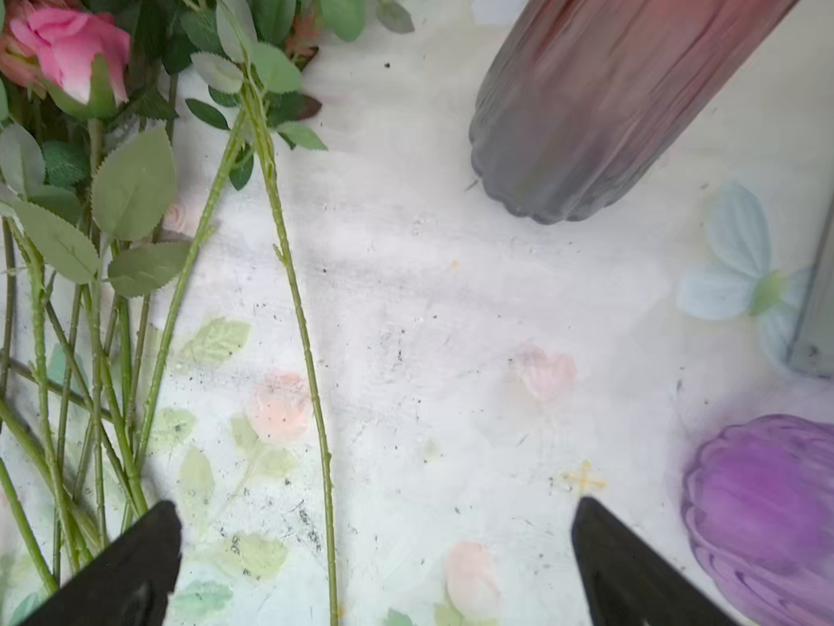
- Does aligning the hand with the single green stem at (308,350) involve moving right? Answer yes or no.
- no
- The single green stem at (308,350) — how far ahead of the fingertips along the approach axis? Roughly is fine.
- 6 inches
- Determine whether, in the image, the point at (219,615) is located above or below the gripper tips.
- below
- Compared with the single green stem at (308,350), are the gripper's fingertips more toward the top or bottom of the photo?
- bottom
